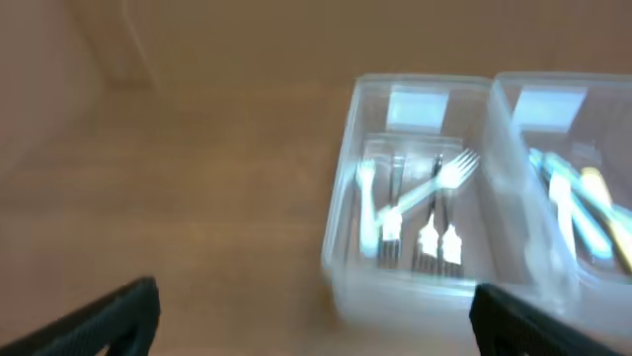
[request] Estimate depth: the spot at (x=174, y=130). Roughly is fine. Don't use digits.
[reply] Fifty-eight centimetres
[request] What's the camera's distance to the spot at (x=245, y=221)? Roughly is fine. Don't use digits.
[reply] Forty-one centimetres
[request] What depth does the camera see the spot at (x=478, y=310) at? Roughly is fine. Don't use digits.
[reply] Nine centimetres
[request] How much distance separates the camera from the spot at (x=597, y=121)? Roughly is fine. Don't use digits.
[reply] Forty-five centimetres
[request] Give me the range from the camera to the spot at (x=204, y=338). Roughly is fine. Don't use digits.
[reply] Thirty centimetres
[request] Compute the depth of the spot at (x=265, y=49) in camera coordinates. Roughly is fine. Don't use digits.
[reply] Sixty-three centimetres
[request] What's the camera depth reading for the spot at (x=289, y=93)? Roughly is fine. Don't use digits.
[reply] Sixty-four centimetres
